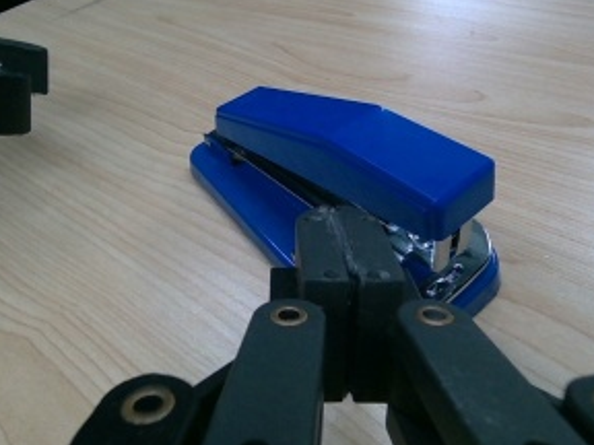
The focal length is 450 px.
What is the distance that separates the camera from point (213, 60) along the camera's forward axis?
11.32 inches

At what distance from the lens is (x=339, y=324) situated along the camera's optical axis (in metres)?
0.08

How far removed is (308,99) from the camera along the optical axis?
15.2 centimetres

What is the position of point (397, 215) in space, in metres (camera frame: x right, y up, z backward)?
(0.021, 0.002, -0.094)

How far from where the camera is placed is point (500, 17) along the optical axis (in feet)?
0.93

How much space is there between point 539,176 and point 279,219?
0.11m

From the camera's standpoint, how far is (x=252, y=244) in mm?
175

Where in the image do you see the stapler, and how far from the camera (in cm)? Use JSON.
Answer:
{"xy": [347, 169], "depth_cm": 10.0}

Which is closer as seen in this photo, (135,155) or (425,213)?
(425,213)

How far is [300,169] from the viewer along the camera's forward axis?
5.56 inches

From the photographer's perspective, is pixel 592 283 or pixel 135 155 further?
pixel 135 155

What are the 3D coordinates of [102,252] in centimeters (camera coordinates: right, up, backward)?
(-7.9, -1.2, -18.2)

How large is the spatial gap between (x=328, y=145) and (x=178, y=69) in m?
0.21

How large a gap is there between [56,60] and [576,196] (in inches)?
13.03

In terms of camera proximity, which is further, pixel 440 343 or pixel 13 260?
pixel 13 260

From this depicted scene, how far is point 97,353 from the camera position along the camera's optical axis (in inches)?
5.89

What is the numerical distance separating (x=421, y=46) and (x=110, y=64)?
20.3 centimetres

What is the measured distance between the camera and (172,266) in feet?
0.56
